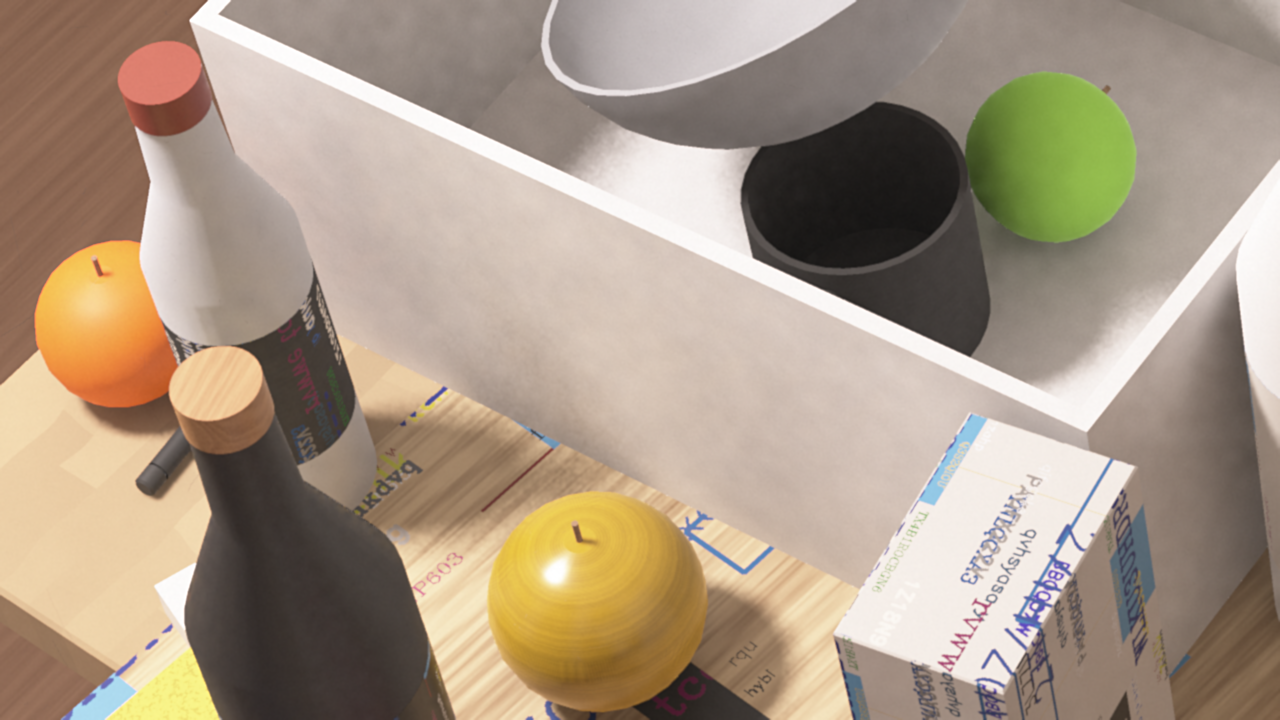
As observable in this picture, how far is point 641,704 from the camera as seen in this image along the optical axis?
6.092 feet

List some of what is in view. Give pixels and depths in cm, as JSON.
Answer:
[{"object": "mug", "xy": [873, 218], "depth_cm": 197.0}]

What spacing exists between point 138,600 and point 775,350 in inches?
11.68

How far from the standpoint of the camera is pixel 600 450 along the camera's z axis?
192.5 centimetres

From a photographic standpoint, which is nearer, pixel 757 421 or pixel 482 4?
pixel 757 421

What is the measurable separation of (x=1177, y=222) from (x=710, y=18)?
0.653ft

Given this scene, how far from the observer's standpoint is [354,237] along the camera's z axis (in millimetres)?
1924

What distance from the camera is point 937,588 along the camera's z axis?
165.6cm

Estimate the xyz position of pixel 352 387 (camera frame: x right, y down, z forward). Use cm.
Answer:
(-10.9, 1.0, 191.6)

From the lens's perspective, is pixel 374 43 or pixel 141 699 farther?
pixel 374 43

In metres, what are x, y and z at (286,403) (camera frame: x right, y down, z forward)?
(-0.131, 0.016, 1.877)

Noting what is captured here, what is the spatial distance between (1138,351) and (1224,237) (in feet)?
0.185

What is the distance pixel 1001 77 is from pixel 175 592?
0.395 metres

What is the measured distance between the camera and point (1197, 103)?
1.993 m

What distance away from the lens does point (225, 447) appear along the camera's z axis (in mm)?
1590

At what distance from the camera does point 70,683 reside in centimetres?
275.2

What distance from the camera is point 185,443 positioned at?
6.441ft

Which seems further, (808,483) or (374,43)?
(374,43)
